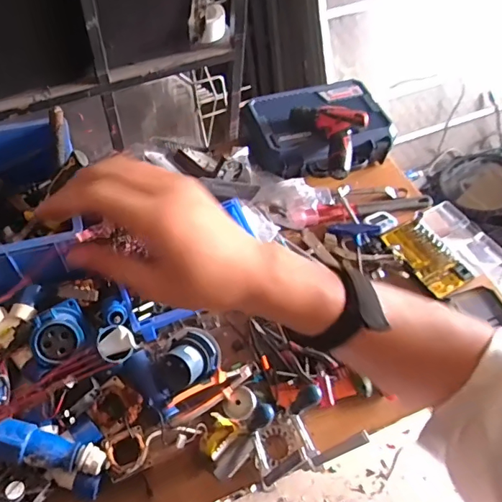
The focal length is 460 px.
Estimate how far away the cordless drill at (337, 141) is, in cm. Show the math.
Opposite edges: (289, 120), (369, 120)
Physical size ≈ 19.6 cm
Size in the image = 369 - 289 = 80 px
Depth = focal length * physical size / size in the image = 460 * 19.6 / 80 = 112.7 cm
